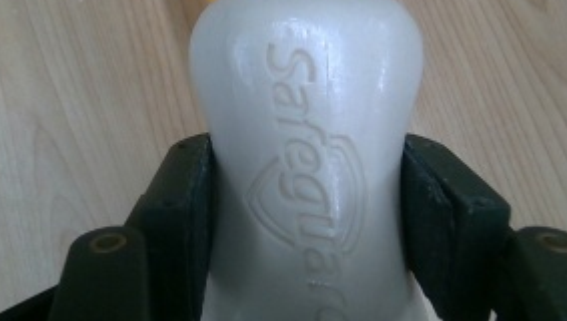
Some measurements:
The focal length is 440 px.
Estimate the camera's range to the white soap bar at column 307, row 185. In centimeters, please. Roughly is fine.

It's roughly 8cm from the lens.

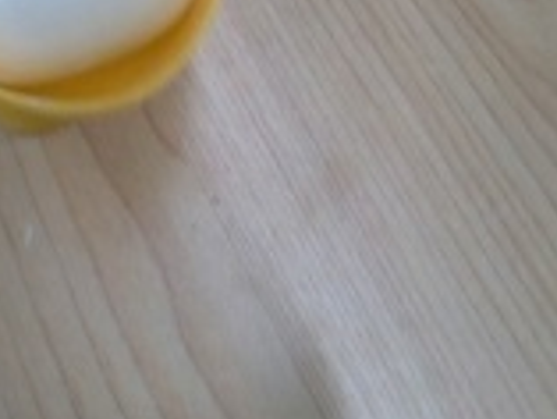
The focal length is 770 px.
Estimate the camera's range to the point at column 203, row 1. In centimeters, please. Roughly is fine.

It's roughly 14cm from the lens.

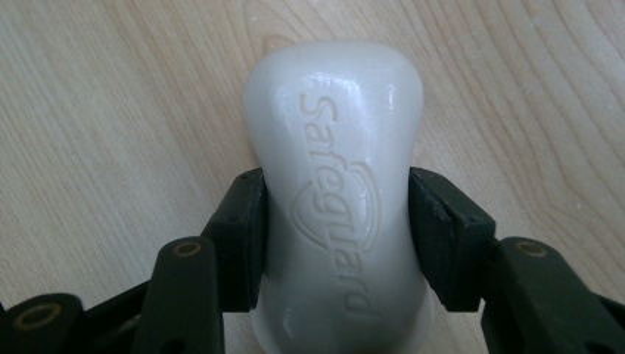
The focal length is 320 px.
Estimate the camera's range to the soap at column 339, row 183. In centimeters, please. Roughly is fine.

It's roughly 8cm from the lens.

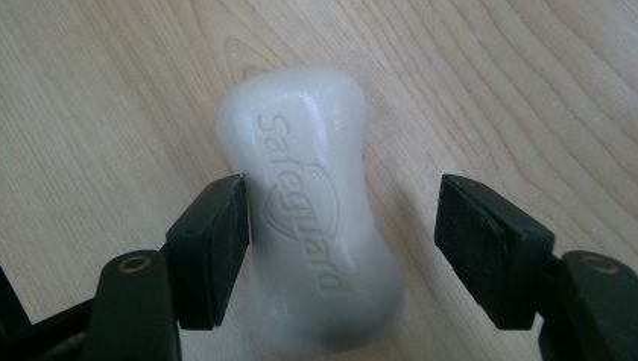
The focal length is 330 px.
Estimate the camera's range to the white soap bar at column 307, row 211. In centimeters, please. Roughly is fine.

It's roughly 10cm from the lens.

